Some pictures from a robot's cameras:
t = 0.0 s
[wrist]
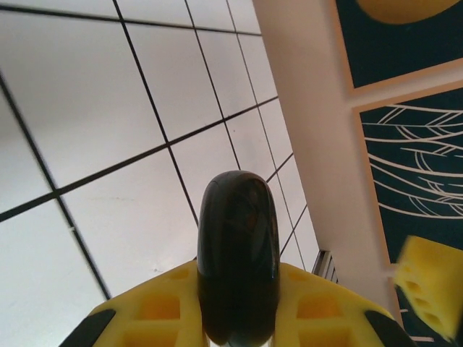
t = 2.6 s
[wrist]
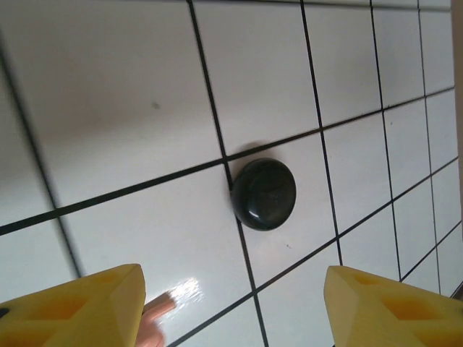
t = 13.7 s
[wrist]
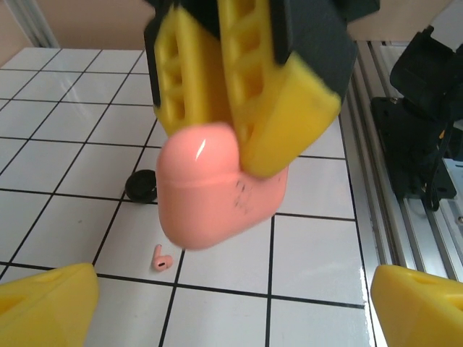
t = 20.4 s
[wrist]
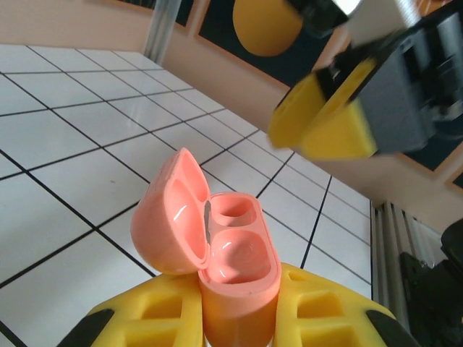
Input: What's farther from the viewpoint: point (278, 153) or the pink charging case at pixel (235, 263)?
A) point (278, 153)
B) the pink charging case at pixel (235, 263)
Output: A
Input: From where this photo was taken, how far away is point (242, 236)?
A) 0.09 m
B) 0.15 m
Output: A
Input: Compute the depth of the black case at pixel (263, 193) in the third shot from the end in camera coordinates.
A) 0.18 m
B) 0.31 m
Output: A
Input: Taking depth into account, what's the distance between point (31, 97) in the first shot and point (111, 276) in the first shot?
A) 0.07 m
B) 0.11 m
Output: B
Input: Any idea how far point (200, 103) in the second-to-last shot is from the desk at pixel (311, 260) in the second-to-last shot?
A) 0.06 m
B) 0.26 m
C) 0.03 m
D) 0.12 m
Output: B
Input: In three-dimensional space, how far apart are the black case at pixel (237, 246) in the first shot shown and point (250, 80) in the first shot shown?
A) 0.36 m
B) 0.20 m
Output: A
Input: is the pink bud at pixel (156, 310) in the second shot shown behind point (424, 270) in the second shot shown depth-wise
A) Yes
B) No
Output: B
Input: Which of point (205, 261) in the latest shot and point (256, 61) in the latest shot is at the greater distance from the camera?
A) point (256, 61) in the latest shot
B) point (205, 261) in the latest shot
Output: A
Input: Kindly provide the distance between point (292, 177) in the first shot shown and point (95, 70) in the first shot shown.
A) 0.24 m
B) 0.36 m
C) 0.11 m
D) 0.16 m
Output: B
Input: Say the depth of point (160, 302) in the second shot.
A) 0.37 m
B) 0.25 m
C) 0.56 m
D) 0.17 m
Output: D
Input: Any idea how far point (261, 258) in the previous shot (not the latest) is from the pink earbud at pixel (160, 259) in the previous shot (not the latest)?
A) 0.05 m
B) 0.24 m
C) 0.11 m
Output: C
